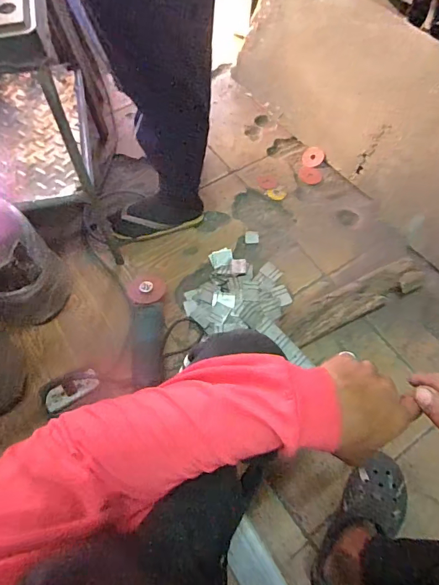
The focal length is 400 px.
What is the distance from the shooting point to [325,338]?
0.90 meters

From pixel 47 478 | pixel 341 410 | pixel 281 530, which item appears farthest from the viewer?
pixel 281 530

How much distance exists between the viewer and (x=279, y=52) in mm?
1135

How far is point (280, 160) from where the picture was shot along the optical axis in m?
1.15

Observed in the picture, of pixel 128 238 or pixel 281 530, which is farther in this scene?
pixel 128 238

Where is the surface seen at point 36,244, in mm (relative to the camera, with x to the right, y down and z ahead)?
(-337, -89, 735)

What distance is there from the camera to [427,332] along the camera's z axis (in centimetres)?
86.6

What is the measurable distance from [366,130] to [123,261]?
0.72m

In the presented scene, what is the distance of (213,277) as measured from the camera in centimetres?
96.5

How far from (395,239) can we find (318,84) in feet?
1.55

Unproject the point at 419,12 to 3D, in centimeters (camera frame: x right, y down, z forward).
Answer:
(54.6, -76.3, 108.8)

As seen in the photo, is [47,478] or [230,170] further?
[230,170]

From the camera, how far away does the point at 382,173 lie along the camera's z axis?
41.29 inches

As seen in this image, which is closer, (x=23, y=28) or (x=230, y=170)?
(x=23, y=28)

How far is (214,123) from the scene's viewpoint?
1.20m

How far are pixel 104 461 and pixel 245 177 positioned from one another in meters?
0.92

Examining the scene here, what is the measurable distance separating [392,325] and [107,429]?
74.9 centimetres

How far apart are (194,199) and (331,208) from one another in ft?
1.25

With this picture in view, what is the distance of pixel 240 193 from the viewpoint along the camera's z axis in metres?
1.09

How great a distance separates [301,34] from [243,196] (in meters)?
0.46

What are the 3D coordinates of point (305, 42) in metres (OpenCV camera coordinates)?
(0.232, -0.673, 1.076)

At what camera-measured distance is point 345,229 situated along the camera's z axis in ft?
3.53

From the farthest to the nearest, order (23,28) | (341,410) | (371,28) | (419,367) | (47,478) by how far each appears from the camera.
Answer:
(371,28), (419,367), (23,28), (341,410), (47,478)
